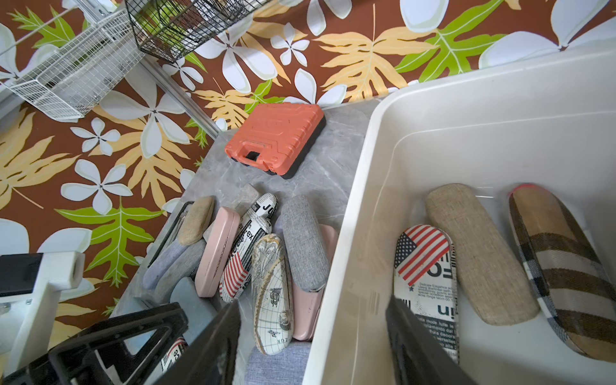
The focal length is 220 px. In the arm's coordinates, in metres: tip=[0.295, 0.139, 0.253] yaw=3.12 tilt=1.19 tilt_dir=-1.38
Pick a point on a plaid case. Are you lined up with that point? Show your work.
Plaid case: pixel (560, 273)
Going straight down, the gripper lands at: (398, 357)
Offset right in the image: about 0.160 m
Offset up in the image: about 0.050 m
Image right, in the arm's axes = (cos(yaw), sin(yaw)) = (cos(3.12), sin(3.12)) = (-1.000, 0.022)
Image up, in the arm's axes = (-sin(yaw), cos(yaw)) = (-0.022, -1.000)
Move = offset right * image right + offset up * image up = 0.160 * (-1.000, 0.022) + 0.050 * (-0.022, -1.000) = (-0.161, -0.046) m
New position = tip + move = (0.295, 0.139) + (-0.161, -0.046) = (0.134, 0.093) m
Distance to move = sqrt((-0.161)^2 + (-0.046)^2) = 0.167 m
Lined up (within 0.02 m)? 0.167 >= 0.02, so no
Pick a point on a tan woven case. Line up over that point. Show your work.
Tan woven case: pixel (476, 253)
Going straight down, the gripper lands at: (398, 357)
Offset right in the image: about 0.111 m
Offset up in the image: about 0.084 m
Image right, in the arm's axes = (cos(yaw), sin(yaw)) = (cos(3.12), sin(3.12)) = (-1.000, 0.022)
Image up, in the arm's axes = (-sin(yaw), cos(yaw)) = (-0.022, -1.000)
Move = offset right * image right + offset up * image up = 0.111 * (-1.000, 0.022) + 0.084 * (-0.022, -1.000) = (-0.113, -0.082) m
New position = tip + move = (0.295, 0.139) + (-0.113, -0.082) = (0.182, 0.057) m
Distance to move = sqrt((-0.113)^2 + (-0.082)^2) = 0.140 m
Lined up before the move (within 0.02 m)? 0.140 >= 0.02, so no
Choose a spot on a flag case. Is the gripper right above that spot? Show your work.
Flag case: pixel (427, 276)
Going straight down, the gripper lands at: (398, 357)
Offset right in the image: about 0.056 m
Offset up in the image: about 0.065 m
Image right, in the arm's axes = (cos(yaw), sin(yaw)) = (cos(3.12), sin(3.12)) = (-1.000, 0.022)
Image up, in the arm's axes = (-sin(yaw), cos(yaw)) = (-0.022, -1.000)
Move = offset right * image right + offset up * image up = 0.056 * (-1.000, 0.022) + 0.065 * (-0.022, -1.000) = (-0.057, -0.064) m
New position = tip + move = (0.295, 0.139) + (-0.057, -0.064) = (0.238, 0.075) m
Distance to move = sqrt((-0.057)^2 + (-0.064)^2) = 0.086 m
Lined up (within 0.02 m)? 0.086 >= 0.02, so no
